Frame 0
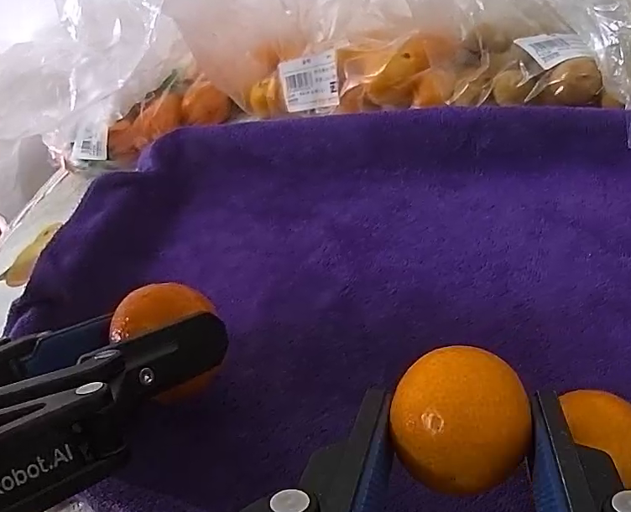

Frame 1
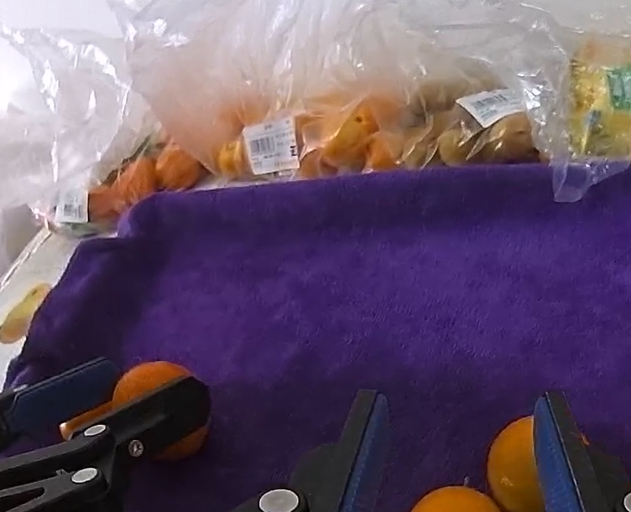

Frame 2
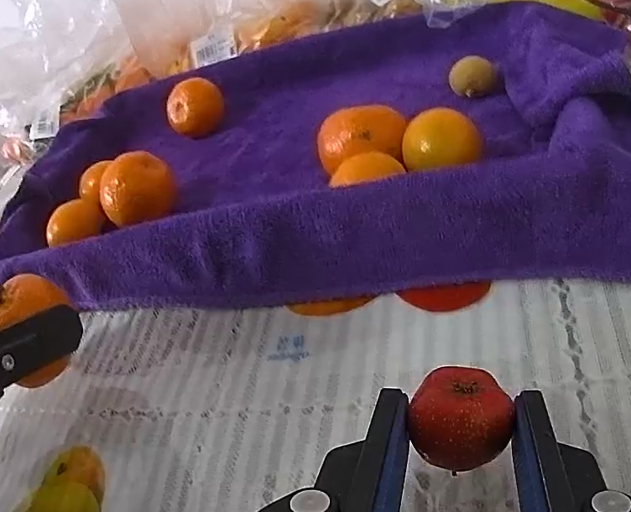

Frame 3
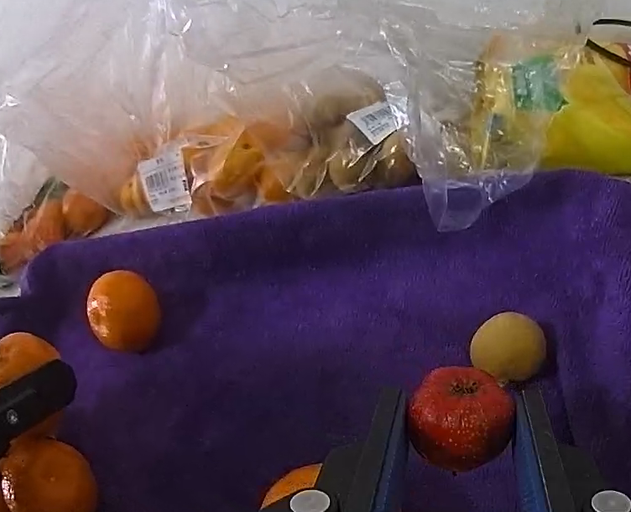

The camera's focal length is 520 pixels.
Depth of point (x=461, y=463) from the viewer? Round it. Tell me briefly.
The depth of point (x=461, y=463) is 10 cm.
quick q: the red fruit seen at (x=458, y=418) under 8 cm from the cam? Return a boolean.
false
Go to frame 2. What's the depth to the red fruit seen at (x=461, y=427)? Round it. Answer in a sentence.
The distance between the lens and the red fruit seen at (x=461, y=427) is 10 cm.
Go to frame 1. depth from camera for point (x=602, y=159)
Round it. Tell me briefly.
The depth at point (x=602, y=159) is 21 cm.
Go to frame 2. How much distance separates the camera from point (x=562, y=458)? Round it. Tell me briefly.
The camera sees point (x=562, y=458) at a depth of 8 cm.
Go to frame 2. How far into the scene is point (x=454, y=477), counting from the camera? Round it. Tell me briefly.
The picture puts point (x=454, y=477) at a depth of 13 cm.
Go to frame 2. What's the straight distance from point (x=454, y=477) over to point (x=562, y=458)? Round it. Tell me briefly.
The distance of point (x=454, y=477) from point (x=562, y=458) is about 5 cm.
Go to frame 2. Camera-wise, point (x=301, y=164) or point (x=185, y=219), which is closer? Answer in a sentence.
Between point (x=301, y=164) and point (x=185, y=219), the one that comes first in depth is point (x=185, y=219).
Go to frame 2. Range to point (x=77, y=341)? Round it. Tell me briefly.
Point (x=77, y=341) sits 18 cm from the camera.
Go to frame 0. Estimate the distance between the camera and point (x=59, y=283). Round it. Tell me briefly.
Point (x=59, y=283) has a depth from the camera of 24 cm.
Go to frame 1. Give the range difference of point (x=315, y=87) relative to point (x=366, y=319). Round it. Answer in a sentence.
The camera's distance to point (x=315, y=87) is greater than its distance to point (x=366, y=319) by 8 cm.
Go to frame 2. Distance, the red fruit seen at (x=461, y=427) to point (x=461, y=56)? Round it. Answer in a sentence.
A string stretched from the red fruit seen at (x=461, y=427) to point (x=461, y=56) would measure 27 cm.
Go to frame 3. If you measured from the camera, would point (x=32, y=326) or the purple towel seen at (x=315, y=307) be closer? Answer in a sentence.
For point (x=32, y=326) versus the purple towel seen at (x=315, y=307), closer to the camera is the purple towel seen at (x=315, y=307).
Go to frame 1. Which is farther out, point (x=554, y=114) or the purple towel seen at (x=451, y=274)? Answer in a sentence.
For point (x=554, y=114) versus the purple towel seen at (x=451, y=274), the deeper object is the purple towel seen at (x=451, y=274).
